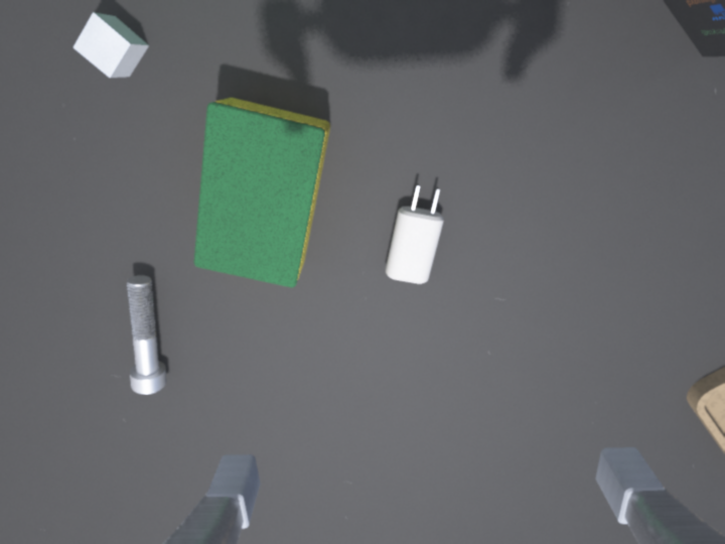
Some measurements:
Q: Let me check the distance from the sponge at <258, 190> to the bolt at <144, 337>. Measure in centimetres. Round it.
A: 15 centimeters
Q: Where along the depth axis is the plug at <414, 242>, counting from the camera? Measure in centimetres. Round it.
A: 30 centimeters
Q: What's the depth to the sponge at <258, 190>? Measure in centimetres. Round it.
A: 26 centimeters
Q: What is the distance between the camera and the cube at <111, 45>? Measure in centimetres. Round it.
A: 25 centimeters
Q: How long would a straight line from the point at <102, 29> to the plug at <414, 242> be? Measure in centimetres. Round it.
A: 21 centimeters
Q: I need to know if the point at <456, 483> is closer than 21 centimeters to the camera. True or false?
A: false
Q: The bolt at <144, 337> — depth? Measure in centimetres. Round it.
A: 33 centimeters
